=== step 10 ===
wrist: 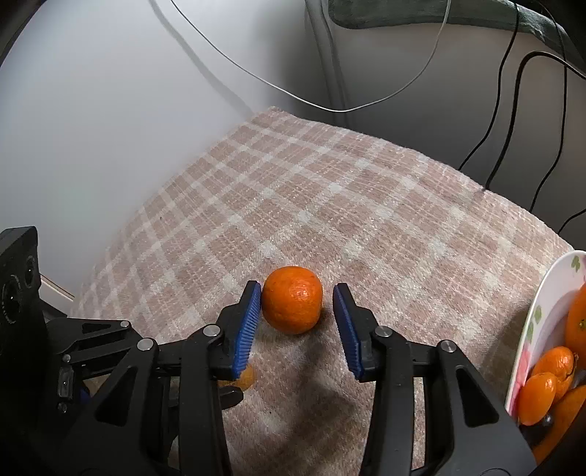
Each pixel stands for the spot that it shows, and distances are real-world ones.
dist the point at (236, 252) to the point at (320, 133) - 7 inches
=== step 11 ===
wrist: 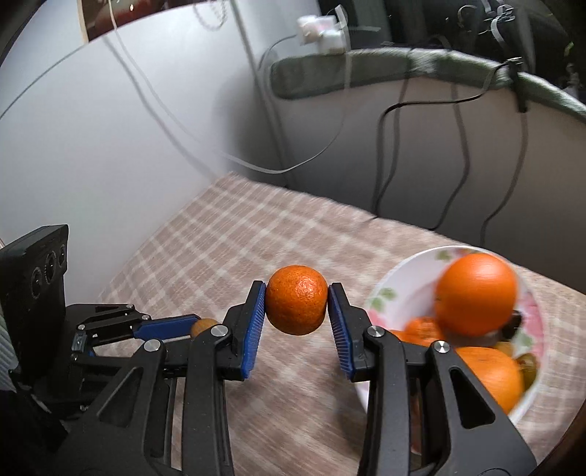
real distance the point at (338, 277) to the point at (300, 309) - 5 inches
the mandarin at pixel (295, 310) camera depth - 4 inches
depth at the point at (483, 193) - 10 inches
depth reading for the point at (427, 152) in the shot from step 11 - 12 inches
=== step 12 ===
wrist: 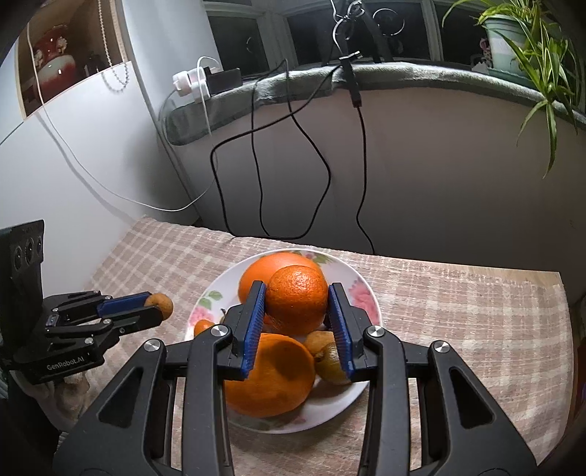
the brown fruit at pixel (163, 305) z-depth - 6 inches
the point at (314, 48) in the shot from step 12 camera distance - 32 inches
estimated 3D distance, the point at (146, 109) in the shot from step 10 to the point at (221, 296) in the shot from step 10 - 10 inches
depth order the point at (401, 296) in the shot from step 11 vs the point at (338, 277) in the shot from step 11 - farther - The point at (338, 277) in the shot from step 11
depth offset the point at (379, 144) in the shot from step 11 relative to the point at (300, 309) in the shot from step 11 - 10 inches
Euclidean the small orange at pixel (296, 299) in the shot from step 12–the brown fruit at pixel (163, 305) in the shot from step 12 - 5 inches
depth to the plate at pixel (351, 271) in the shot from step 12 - 8 inches
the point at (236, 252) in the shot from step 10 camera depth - 7 inches
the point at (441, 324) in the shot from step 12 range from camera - 7 inches
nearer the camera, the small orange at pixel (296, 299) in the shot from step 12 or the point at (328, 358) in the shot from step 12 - The small orange at pixel (296, 299) in the shot from step 12
